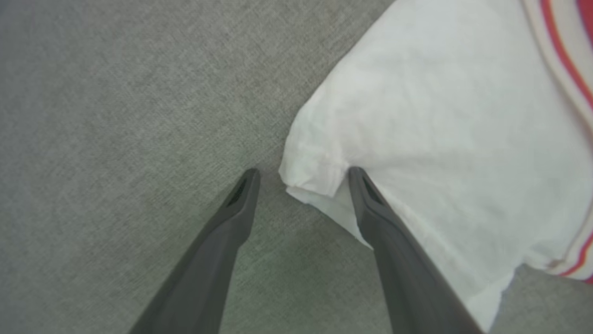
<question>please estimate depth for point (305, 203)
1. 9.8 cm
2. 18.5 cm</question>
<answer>1. 9.8 cm</answer>
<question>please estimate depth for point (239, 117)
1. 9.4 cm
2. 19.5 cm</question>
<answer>1. 9.4 cm</answer>
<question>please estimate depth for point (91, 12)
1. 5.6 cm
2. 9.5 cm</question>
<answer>2. 9.5 cm</answer>
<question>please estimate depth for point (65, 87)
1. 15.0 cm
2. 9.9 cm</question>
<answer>2. 9.9 cm</answer>
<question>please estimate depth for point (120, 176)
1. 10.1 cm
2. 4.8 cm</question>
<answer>1. 10.1 cm</answer>
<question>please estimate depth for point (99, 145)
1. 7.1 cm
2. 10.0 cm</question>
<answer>2. 10.0 cm</answer>
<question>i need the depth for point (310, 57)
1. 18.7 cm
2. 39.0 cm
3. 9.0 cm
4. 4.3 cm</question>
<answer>3. 9.0 cm</answer>
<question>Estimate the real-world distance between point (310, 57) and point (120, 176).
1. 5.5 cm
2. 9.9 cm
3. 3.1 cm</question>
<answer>2. 9.9 cm</answer>
